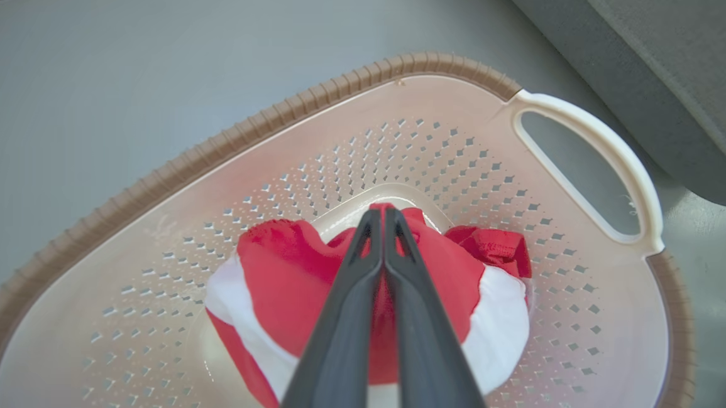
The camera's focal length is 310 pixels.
<question>From where this photo was taken, how far away is point (371, 73) (inches)?</question>
<answer>6.5 inches</answer>
<question>Distance from camera: which is greater, point (698, 124) or point (64, 6)?</question>
<answer>point (64, 6)</answer>
<question>Give me the depth of point (164, 268). In inches, please.</question>
<answer>6.5 inches</answer>
<question>Camera distance of point (201, 81) (inches)?</question>
<answer>12.1 inches</answer>
<question>Find the distance between point (503, 193) and the camera. In inches, please.</question>
<answer>8.7 inches</answer>
<question>Could you tell me how far apart point (220, 58) and point (201, 81) really are (inches)?</question>
<answer>1.3 inches</answer>
<question>At what distance from the camera does point (220, 58) appear (inches)?</question>
<answer>12.5 inches</answer>
<question>Measure the straight-line distance from point (371, 73) to point (698, 124). In inches, please.</question>
<answer>11.5 inches</answer>
